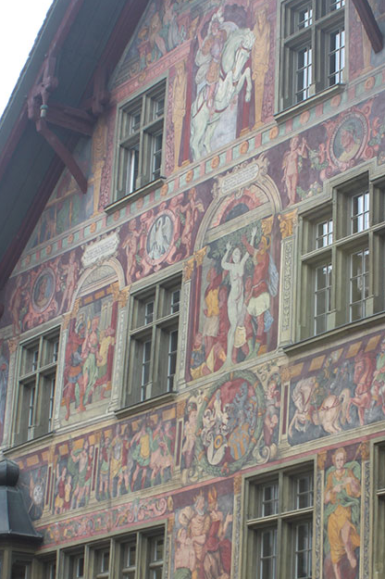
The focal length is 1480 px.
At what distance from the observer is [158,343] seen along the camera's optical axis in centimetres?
2111

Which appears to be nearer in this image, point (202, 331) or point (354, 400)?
point (354, 400)

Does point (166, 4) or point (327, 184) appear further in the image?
point (166, 4)

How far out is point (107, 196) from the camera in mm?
23364

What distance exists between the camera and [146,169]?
22.8 metres

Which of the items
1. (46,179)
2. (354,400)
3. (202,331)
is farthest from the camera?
(46,179)

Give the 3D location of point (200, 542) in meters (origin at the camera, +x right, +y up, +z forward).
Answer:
(0.09, -3.25, 18.84)

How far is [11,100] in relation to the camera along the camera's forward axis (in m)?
24.5

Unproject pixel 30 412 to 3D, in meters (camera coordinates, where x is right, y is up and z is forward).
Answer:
(-2.65, -2.00, 24.10)

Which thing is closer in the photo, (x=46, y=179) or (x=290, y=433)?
(x=290, y=433)

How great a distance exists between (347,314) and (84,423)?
584cm

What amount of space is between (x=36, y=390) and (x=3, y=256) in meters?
2.72

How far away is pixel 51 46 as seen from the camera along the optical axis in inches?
928

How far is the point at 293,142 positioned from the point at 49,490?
685 centimetres

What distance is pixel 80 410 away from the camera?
22329 mm

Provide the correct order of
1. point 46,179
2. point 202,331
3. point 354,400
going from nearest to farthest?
point 354,400
point 202,331
point 46,179

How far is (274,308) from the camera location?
741 inches

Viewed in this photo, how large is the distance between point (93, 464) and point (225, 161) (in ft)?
15.8

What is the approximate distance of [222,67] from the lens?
845 inches

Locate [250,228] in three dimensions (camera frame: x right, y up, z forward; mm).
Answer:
(769, 803, 19726)

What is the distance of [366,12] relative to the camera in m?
18.3

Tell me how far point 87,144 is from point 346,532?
1001 cm

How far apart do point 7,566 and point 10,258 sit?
5652 mm
